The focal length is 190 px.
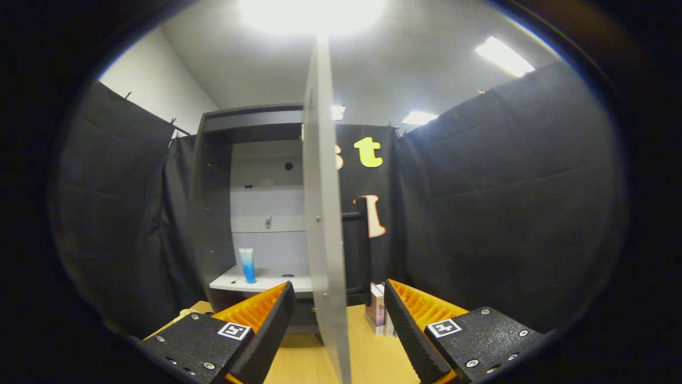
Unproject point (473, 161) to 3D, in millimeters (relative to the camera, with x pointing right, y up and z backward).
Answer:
(685, 193, -821)

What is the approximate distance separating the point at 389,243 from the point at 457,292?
0.586 metres

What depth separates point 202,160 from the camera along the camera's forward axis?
49.6 centimetres

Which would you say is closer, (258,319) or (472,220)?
(258,319)

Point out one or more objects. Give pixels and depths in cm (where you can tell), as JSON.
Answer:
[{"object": "wooden table", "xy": [313, 371]}, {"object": "small box", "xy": [376, 306], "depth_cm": 54.9}, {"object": "light shelf", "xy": [266, 283], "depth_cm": 50.2}, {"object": "cabinet door", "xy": [325, 218]}, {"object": "dark handle", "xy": [353, 216]}, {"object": "grey cabinet", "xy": [219, 206], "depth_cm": 61.9}]

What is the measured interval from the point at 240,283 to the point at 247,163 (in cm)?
57.3

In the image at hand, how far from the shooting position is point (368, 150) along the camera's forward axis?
4.577ft

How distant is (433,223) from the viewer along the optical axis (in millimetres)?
1023

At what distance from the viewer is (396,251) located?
119.3cm

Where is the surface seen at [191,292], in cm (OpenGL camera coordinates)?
(-94.4, -70.2, -76.1)

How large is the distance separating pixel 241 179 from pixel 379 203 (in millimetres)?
873

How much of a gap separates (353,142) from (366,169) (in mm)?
260

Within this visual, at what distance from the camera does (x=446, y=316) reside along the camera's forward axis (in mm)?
72

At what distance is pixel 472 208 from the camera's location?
807 millimetres

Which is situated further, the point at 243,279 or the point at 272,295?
the point at 243,279

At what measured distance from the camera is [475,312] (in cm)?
6.0

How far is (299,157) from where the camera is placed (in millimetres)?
827

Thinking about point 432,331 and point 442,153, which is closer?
point 432,331
